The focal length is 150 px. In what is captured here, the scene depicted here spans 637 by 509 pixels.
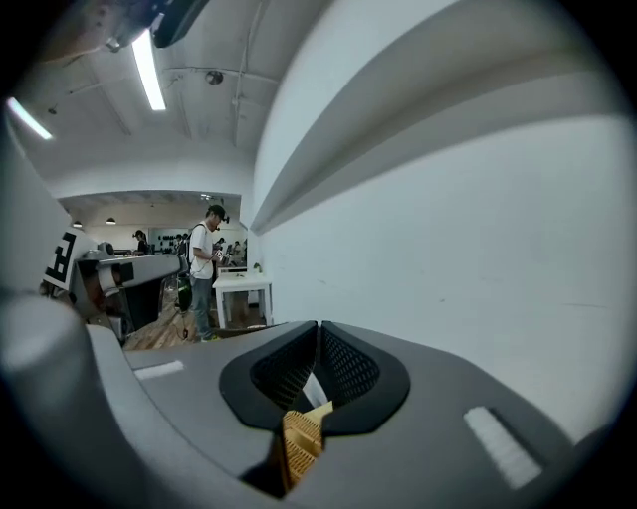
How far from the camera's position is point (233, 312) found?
84.24 inches

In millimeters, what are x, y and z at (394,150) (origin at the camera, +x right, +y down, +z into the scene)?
(183, -246, 311)

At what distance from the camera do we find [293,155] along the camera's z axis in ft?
1.64

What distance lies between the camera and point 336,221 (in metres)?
0.53

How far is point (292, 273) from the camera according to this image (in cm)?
94.7

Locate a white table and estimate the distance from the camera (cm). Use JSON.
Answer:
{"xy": [242, 288], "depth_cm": 135.0}

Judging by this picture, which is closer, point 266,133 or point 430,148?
point 430,148

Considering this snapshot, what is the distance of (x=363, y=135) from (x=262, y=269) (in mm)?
1953

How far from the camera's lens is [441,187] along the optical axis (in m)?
0.23

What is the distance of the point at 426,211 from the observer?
0.26m

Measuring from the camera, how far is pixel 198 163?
2040mm

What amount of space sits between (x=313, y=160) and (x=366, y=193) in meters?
0.28

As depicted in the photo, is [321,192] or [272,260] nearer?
[321,192]

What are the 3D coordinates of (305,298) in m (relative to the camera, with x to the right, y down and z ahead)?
(-0.083, 0.261, 0.775)

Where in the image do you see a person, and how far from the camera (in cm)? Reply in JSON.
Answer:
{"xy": [203, 263], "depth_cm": 134.3}

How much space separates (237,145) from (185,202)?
413.5 centimetres

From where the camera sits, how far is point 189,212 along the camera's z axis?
4.49 m

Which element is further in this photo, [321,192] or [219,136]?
[219,136]

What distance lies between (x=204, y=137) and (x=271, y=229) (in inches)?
101.44
